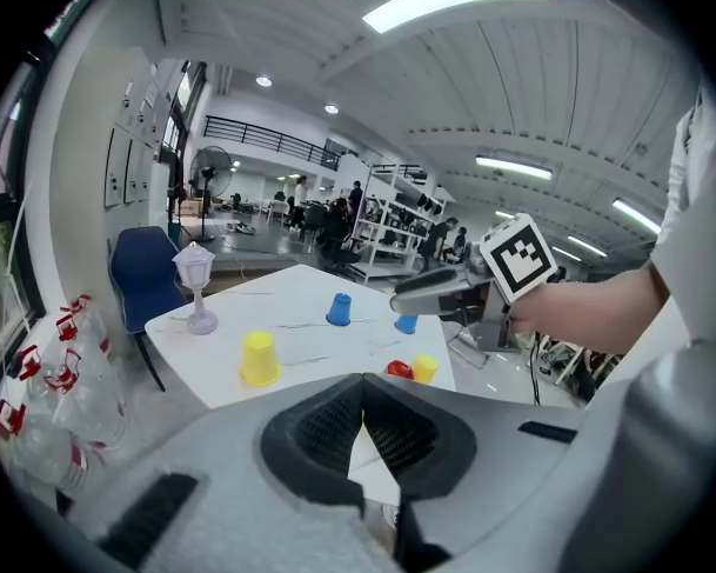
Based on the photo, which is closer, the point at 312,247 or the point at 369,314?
the point at 369,314

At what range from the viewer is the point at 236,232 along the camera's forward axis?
3.10 meters

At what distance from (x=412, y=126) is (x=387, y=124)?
17.35 inches

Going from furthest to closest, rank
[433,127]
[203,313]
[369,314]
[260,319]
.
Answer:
[433,127], [369,314], [260,319], [203,313]

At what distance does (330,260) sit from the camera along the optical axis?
2737mm

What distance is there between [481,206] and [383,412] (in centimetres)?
577.7

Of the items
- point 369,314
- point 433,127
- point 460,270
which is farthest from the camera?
point 433,127

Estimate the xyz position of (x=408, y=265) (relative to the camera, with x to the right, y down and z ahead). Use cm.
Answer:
(122.1, -51.4, 417.7)

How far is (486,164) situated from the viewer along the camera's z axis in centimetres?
212.2

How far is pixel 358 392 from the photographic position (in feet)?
0.31

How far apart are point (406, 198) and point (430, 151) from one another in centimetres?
117.1

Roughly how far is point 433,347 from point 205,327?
60.2cm

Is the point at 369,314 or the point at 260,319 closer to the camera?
the point at 260,319

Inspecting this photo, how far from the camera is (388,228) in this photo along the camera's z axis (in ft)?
9.35

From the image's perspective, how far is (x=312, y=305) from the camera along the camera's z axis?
0.56m

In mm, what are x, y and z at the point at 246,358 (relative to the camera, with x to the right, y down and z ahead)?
(-183, 118, 252)

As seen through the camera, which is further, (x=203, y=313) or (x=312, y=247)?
(x=312, y=247)

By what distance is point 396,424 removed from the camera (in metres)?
0.07

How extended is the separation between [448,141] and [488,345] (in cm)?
353.1

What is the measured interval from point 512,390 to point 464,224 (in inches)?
174.45

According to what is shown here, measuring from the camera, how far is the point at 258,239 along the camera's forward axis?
9.961 ft

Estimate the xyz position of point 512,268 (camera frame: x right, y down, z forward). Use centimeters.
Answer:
(15.1, -1.8, 14.2)

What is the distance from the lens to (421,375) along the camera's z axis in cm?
30.7
